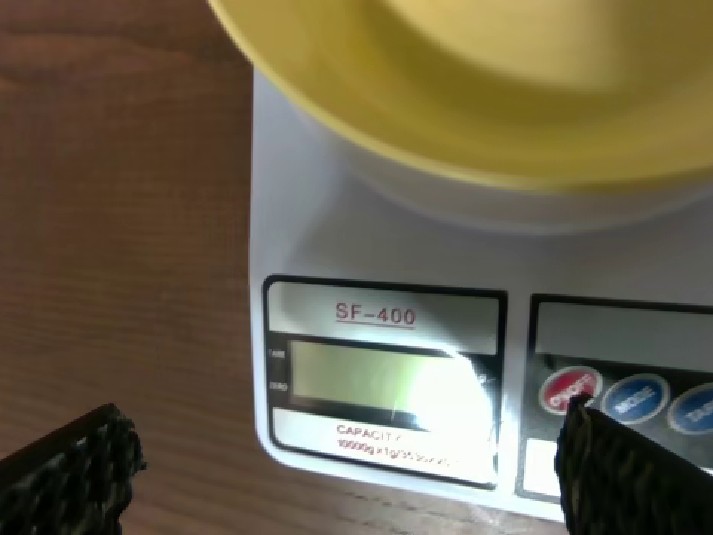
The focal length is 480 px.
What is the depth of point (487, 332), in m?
0.12
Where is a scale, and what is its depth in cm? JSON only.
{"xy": [438, 327], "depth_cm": 12.6}
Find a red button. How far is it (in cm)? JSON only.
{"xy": [577, 379], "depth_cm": 11.7}
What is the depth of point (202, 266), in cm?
17.2
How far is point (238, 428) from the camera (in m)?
0.17
